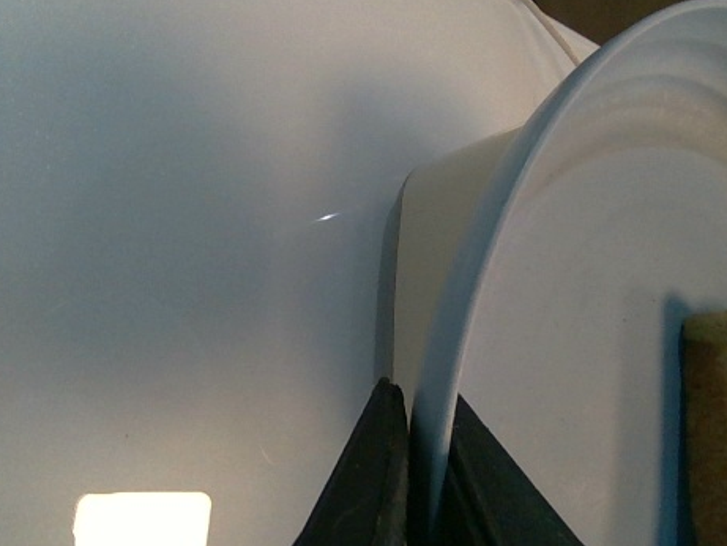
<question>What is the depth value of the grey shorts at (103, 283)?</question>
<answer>This photo doesn't show any grey shorts.</answer>
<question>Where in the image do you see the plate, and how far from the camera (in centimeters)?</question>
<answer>(609, 354), 13.8 centimeters</answer>
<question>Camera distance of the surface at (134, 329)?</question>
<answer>Depth: 34.8 centimeters.</answer>
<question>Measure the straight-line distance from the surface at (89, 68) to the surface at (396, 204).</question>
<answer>22.3 centimeters or so.</answer>
